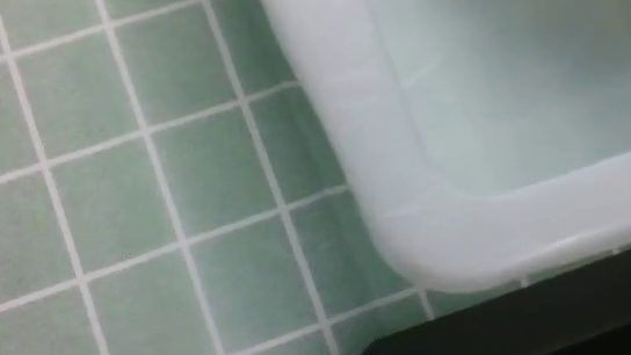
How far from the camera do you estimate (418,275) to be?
0.895 feet

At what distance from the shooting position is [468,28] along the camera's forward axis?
17.23 inches

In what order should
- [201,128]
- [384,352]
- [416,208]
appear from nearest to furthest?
[416,208], [384,352], [201,128]

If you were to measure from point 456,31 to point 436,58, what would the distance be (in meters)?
0.015

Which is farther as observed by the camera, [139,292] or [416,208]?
[139,292]

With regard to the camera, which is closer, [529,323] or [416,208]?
[416,208]

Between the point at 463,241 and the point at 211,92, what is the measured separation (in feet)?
0.620

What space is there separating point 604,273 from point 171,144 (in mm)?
175

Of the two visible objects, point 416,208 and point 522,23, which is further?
point 522,23

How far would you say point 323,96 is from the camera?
0.279 metres

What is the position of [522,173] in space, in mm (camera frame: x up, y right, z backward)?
(2, 83, -416)

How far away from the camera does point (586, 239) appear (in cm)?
26.7

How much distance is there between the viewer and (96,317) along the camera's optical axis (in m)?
0.404

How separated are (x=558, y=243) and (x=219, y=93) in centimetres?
19.8

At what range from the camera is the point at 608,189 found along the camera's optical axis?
26.6cm

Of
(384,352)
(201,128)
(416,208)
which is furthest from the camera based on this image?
(201,128)

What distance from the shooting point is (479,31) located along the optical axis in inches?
17.21

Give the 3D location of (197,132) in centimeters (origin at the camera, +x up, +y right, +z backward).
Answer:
(1.8, -4.6, -42.5)

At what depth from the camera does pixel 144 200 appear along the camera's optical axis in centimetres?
41.7

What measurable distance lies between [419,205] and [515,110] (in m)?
0.171

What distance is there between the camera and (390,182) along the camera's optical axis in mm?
270

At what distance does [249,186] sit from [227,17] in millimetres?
73

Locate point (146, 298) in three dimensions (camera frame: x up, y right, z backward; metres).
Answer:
(-0.045, -0.063, -0.406)
